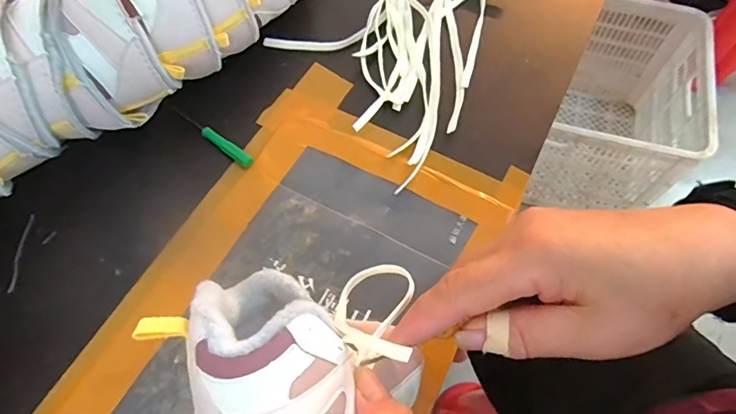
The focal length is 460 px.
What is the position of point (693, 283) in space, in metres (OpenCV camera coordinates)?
(0.135, 0.032, 0.191)

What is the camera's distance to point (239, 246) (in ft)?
1.050

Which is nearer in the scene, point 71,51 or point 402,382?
point 402,382

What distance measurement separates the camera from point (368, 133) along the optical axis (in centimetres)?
36.1

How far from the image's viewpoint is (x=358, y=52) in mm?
392

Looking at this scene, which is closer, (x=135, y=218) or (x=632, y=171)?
(x=135, y=218)

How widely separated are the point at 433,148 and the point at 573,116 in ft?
3.589

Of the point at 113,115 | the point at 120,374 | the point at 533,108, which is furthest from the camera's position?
the point at 533,108

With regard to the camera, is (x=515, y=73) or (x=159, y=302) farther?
(x=515, y=73)

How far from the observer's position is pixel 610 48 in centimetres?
118.8

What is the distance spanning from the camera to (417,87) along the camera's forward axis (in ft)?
1.243

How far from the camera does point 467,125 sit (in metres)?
0.363

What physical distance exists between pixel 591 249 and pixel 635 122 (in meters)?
1.242

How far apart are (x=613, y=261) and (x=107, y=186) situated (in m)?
0.359

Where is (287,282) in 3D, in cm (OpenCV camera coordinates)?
(-4.1, 3.9, 23.9)

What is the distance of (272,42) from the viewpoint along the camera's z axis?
40.6 cm

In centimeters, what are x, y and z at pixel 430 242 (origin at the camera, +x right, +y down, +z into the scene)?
(4.3, 2.5, 32.1)

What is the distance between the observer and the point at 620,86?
1.261 m

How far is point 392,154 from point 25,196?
0.276m

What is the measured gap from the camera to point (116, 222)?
372 mm

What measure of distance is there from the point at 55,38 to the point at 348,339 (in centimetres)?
26.5

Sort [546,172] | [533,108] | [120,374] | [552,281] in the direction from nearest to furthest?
[552,281] < [120,374] < [533,108] < [546,172]

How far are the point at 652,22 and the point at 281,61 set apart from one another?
1075 mm
